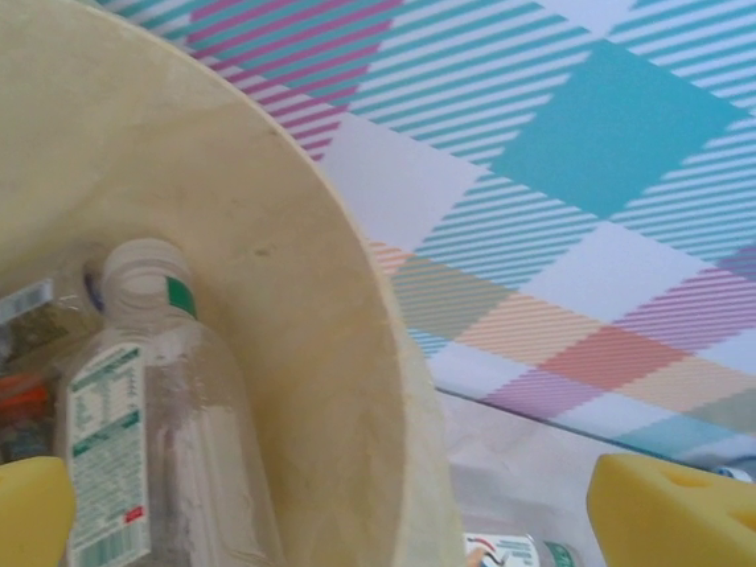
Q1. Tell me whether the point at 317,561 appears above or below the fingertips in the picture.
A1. Below.

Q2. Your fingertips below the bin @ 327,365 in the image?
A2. Yes.

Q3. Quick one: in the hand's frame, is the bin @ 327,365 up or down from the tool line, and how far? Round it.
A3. 3 cm down.

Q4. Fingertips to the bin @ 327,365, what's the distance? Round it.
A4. 9 cm.

